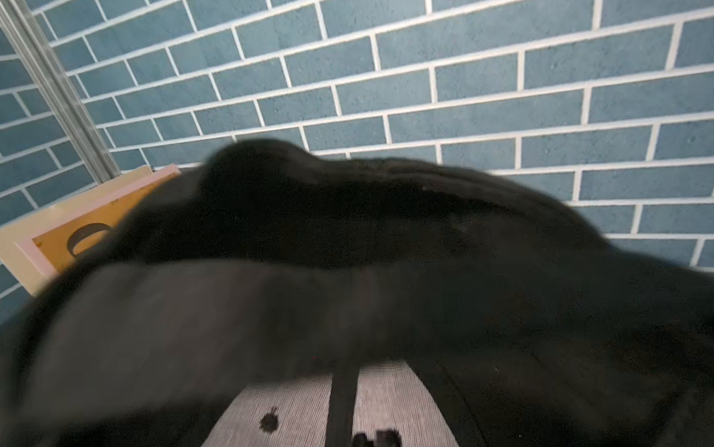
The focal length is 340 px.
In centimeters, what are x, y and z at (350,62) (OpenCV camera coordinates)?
(-0.7, -18.0, 43.0)

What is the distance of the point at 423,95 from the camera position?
1.367 feet

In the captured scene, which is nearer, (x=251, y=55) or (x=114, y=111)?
(x=251, y=55)

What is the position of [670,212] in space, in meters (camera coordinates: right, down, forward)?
(0.347, -0.010, 0.372)

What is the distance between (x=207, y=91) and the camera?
52.4 centimetres

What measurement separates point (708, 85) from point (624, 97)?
2.51 inches

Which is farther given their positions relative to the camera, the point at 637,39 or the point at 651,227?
the point at 651,227

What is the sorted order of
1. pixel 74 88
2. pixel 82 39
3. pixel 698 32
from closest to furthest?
pixel 698 32 < pixel 82 39 < pixel 74 88

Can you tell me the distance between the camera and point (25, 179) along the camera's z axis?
58.2cm

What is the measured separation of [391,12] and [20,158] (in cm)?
62.1

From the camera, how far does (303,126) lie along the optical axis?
0.495 m

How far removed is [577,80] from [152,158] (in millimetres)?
658

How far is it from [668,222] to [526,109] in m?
0.200

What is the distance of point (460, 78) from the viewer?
0.394 metres

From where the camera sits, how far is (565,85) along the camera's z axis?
35.9cm

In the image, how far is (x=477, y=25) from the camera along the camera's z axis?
1.197ft

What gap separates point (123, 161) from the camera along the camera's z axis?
66.8 centimetres

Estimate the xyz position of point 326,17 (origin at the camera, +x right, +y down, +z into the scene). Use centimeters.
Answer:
(-3.4, -22.0, 41.6)

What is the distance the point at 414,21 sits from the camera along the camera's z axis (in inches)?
15.17

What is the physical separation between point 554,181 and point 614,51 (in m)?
0.129

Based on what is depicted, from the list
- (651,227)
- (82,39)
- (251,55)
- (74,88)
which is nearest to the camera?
(651,227)

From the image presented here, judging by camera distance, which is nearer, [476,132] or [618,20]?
[618,20]

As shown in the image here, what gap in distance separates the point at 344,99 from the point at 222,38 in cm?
18.2
